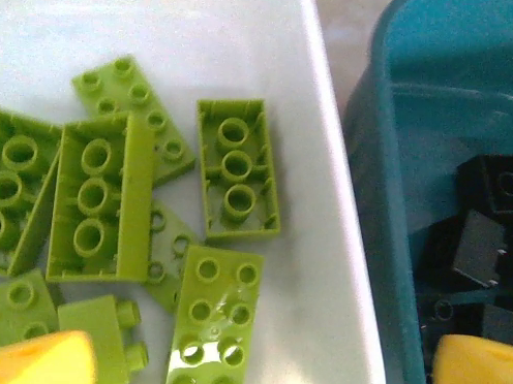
What two moves in the plane perpendicular to the gripper's axis would put the TCP in line with the teal tub at x=402, y=90? Measure in metres. Tell me briefly.
Answer:
0.079 meters right and 0.030 meters up.
Operator question: is the white tub at x=330, y=296 on the right of the gripper?
Answer:
yes
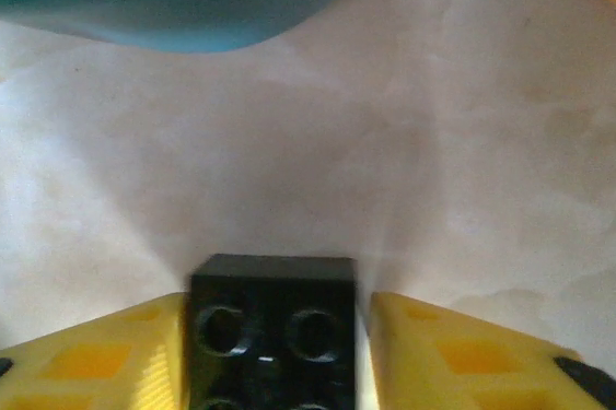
What two moves in the plane perpendicular to the gripper's axis would put the TCP in line with the black brick at x=258, y=280? Measure in metres. Tell me briefly.
Answer:
0.004 meters left and 0.017 meters up.
